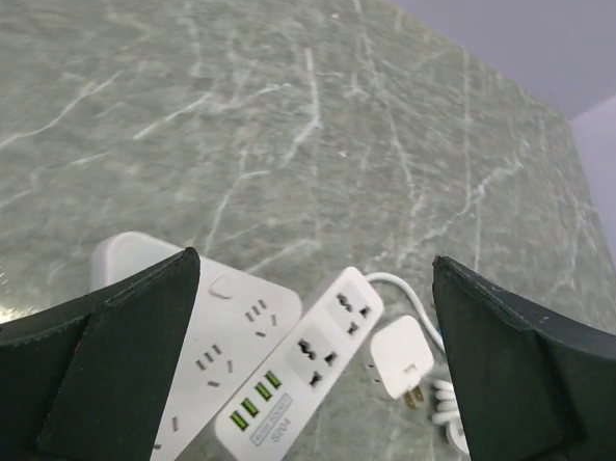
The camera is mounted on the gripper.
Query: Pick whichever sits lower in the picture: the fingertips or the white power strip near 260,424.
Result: the white power strip near 260,424
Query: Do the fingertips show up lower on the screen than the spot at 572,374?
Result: no
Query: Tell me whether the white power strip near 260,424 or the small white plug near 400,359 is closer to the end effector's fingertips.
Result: the white power strip
